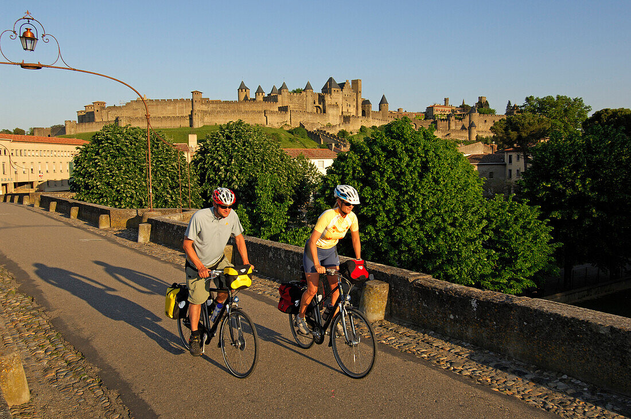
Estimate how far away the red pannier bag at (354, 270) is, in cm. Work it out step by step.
Edges: (339, 270), (368, 271)
True size ≈ 30.7 cm
Apparent size = sqrt((368 - 339)^2 + (271 - 270)^2) = 29 px
Focal length ≈ 480 px
Depth = focal length * true size / apparent size = 480 * 30.7 / 29 = 508.1 cm
